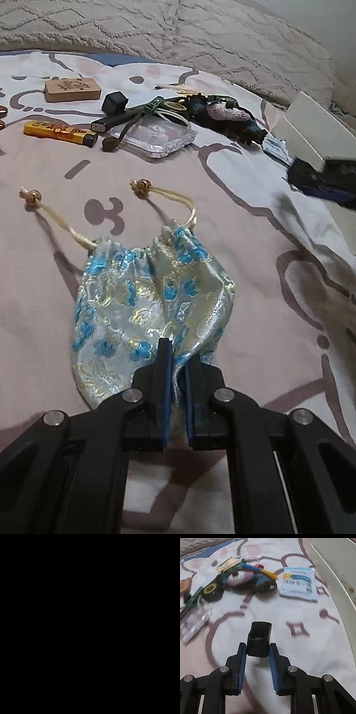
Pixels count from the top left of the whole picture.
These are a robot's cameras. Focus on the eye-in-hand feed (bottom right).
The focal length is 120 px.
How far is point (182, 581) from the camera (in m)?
0.310
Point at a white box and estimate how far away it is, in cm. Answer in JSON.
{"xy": [353, 591], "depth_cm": 12.2}
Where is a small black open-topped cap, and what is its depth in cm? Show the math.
Pixel: (259, 637)
Endpoints: (256, 657), (260, 621)
Apparent size = sqrt((260 - 256)^2 + (657 - 621)^2) = 36 px
True size: about 3.6 cm
Depth = focal length * true size / apparent size = 120 * 3.6 / 36 = 12.0 cm
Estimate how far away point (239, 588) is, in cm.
22.6
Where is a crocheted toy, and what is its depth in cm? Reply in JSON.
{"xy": [249, 579], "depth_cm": 19.3}
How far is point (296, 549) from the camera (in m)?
0.282
